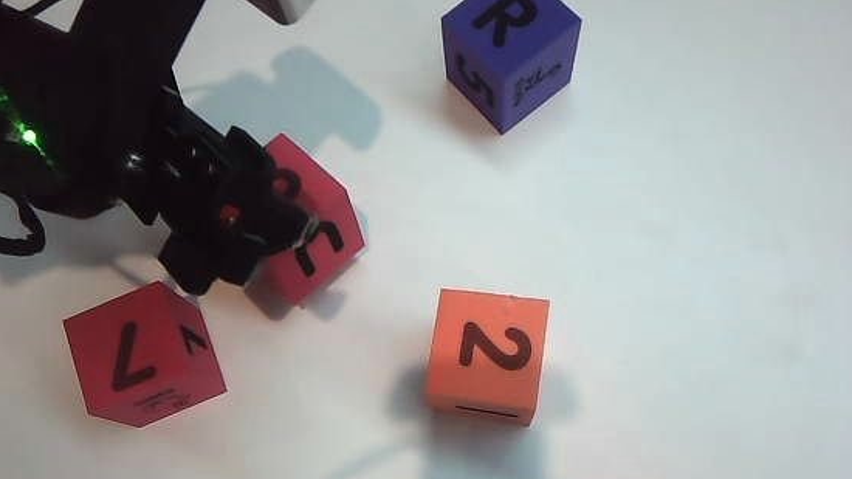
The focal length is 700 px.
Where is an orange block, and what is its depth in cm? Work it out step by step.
Position in the image: (488, 343)
Opposite edges: (432, 349), (541, 363)
Span in pixels = sqrt((541 - 432)^2 + (363 - 349)^2) = 110 px
True span: about 4.9 cm
Distance from the camera = focal length * true span / span in pixels = 700 * 4.9 / 110 = 31.2 cm
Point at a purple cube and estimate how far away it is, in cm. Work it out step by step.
Position in the image: (511, 34)
Opposite edges: (457, 87), (563, 4)
Span in pixels = sqrt((563 - 457)^2 + (87 - 4)^2) = 135 px
True span: about 6.9 cm
Distance from the camera = focal length * true span / span in pixels = 700 * 6.9 / 135 = 35.8 cm
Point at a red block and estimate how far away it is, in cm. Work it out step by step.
Position in the image: (140, 348)
Opposite edges: (79, 381), (207, 330)
Span in pixels = sqrt((207 - 79)^2 + (381 - 330)^2) = 138 px
True span: about 6.8 cm
Distance from the camera = focal length * true span / span in pixels = 700 * 6.8 / 138 = 34.5 cm
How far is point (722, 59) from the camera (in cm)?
39.2
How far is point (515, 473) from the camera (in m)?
0.35
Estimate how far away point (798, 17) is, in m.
0.39
